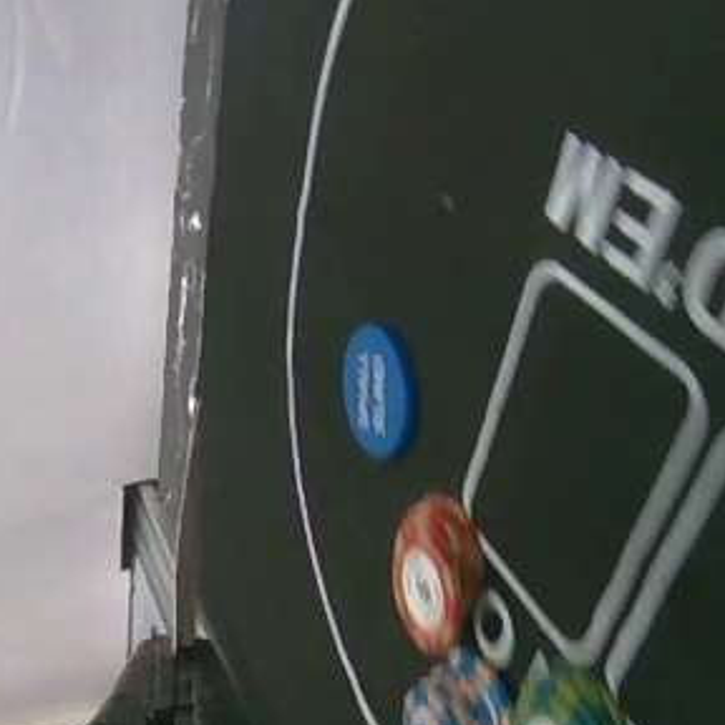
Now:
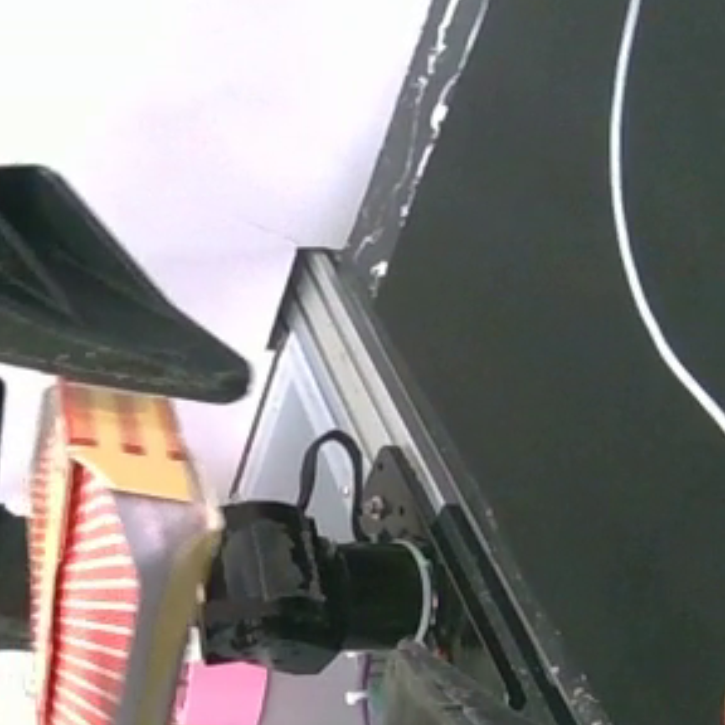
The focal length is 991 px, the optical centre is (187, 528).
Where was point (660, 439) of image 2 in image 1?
out of view
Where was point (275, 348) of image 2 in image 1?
[129, 570]
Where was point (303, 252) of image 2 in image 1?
[132, 487]
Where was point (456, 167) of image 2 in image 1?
[211, 460]
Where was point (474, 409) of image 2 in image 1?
[260, 694]
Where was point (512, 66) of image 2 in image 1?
[228, 386]
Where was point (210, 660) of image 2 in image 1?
out of view
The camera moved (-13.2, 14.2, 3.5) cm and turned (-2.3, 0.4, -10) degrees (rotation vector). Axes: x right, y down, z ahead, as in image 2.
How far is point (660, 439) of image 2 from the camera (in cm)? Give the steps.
Match in image 1: out of view, so can't triangulate
Estimated depth ~ 39.6 cm
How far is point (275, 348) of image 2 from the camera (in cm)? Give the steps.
Match in image 1: (129, 570)
Lens distortion: small
Without the rotation = (129, 570) rotated by (2.3, -0.4, 10) degrees = (119, 519)
Disparity in y = 519 - 348 = 171 px
Pixels from centre = 519 - 528 = -9 px
Depth = (focal length * move down - pixels from centre * move ahead) / disparity = (991 * 14.2 - (-9) * 3.5) / 171 = (14072.2 - (-31.5)) / 171 = 14103.7 / 171 = 82.5 cm
